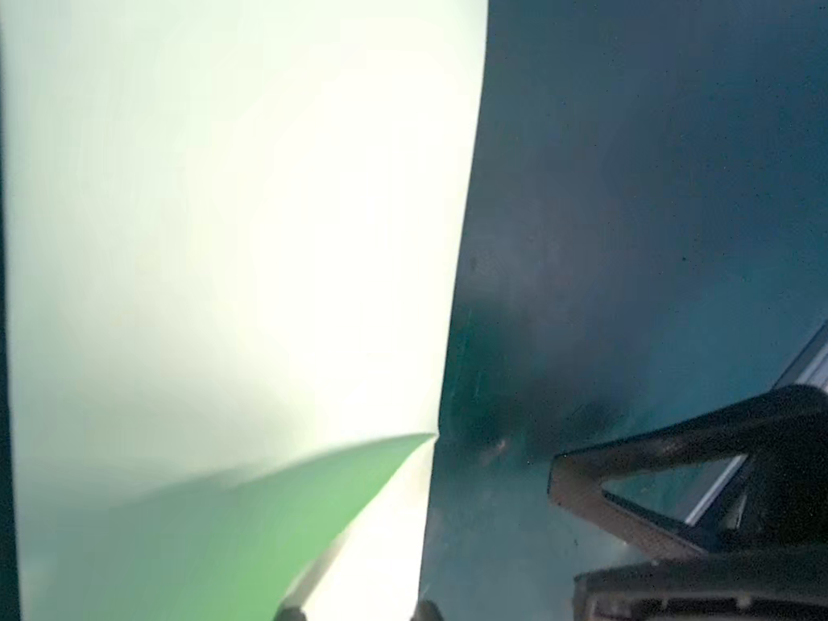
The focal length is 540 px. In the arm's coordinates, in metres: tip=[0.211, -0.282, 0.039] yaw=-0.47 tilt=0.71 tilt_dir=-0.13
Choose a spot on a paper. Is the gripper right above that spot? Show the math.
Paper: pixel (240, 15)
Where the gripper would land: (266, 521)
Error right in the image: about -0.002 m
Error up in the image: about 0.093 m
Image right, in the arm's axes = (cos(yaw), sin(yaw)) = (cos(-0.47), sin(-0.47)) = (0.892, -0.453)
Image up, in the arm's axes = (-sin(yaw), cos(yaw)) = (0.453, 0.892)
Move = error right * image right + error up * image up = -0.002 * (0.892, -0.453) + 0.093 * (0.453, 0.892) = (0.040, 0.084) m
Target = tip + move = (0.211, -0.282) + (0.040, 0.084) = (0.251, -0.198) m
Length of the move = sqrt(0.040^2 + 0.084^2) = 0.093 m
Lined up (within 0.02 m)? 0.093 >= 0.02, so no
